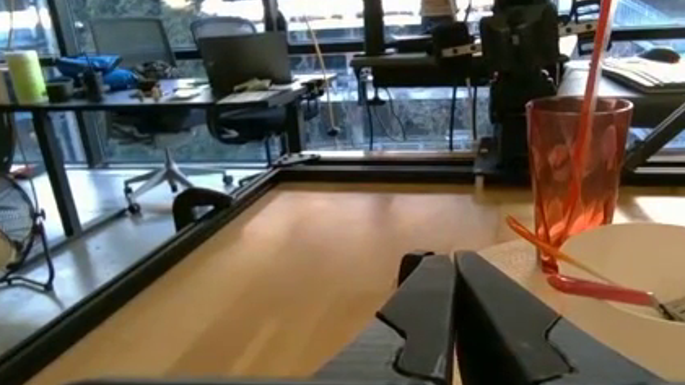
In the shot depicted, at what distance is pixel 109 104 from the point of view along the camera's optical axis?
2.264m

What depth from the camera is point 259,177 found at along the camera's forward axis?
32.43 inches

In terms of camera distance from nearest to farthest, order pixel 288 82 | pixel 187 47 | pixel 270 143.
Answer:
1. pixel 288 82
2. pixel 270 143
3. pixel 187 47

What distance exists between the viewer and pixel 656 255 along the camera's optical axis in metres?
0.424

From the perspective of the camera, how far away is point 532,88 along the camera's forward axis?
667 millimetres

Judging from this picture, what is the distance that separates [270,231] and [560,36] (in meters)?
0.410

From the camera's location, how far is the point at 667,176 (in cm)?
73.3

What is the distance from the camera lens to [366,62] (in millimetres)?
1160

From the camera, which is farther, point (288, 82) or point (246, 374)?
point (288, 82)

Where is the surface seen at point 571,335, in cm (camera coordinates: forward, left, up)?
(6.6, -3.0, -1.9)

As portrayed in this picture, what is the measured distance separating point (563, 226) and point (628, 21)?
2.789m

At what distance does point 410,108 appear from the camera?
10.250 feet

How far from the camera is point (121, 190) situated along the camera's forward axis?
354.2 centimetres

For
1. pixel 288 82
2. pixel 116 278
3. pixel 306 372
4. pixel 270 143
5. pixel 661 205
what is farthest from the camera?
pixel 270 143

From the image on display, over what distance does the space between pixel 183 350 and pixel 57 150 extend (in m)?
2.785

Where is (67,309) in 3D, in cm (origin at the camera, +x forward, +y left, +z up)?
(50.5, 24.5, -10.5)

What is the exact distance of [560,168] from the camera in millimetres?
449

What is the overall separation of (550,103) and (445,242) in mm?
189

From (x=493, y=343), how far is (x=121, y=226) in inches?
129.25

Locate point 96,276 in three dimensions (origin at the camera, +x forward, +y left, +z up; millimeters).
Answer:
(2497, 1088, -378)

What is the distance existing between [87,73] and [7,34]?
186.7 centimetres

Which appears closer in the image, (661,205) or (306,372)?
(306,372)

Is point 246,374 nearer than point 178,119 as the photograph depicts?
Yes
